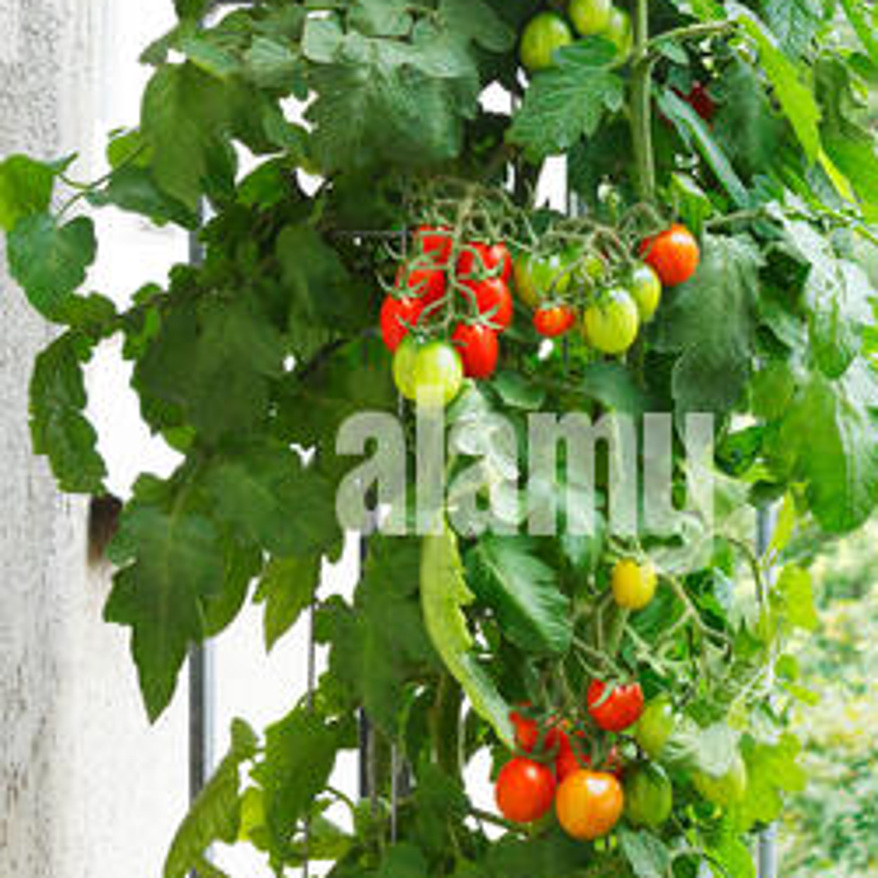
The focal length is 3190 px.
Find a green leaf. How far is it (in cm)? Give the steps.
Location: (162, 585)
Edges: (155, 718), (166, 487)
Span in the image = √((166 − 155)² + (718 − 487)²) = 231 px
True span ≈ 11.0 cm
Depth = focal length × true span ÷ span in the image = 3190 × 11.0 ÷ 231 = 151.9 cm
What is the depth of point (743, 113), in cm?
157.3
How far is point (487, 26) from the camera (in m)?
1.51
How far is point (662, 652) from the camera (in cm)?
156.9
